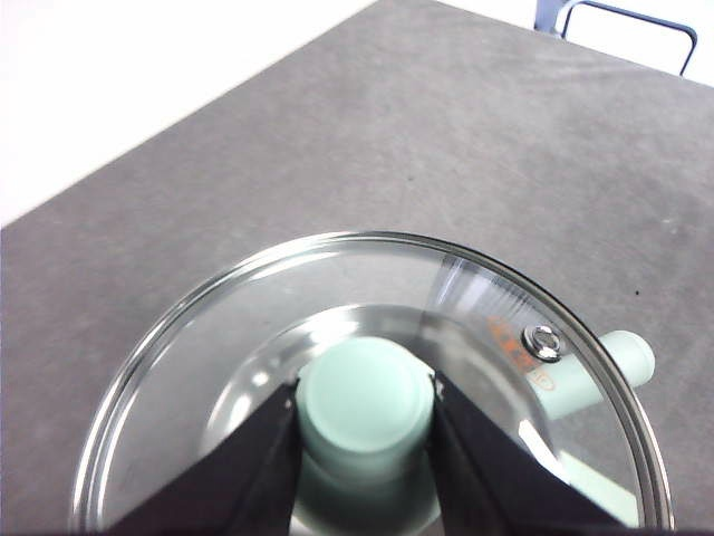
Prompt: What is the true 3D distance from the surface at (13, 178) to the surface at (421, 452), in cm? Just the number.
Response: 54.7

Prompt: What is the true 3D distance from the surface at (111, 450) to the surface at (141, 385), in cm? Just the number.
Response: 2.0

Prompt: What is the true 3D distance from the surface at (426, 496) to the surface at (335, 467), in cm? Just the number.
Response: 2.5

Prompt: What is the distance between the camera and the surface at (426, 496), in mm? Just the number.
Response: 116

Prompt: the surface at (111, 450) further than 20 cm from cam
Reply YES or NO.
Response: NO

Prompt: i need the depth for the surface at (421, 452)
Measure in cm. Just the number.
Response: 10.8

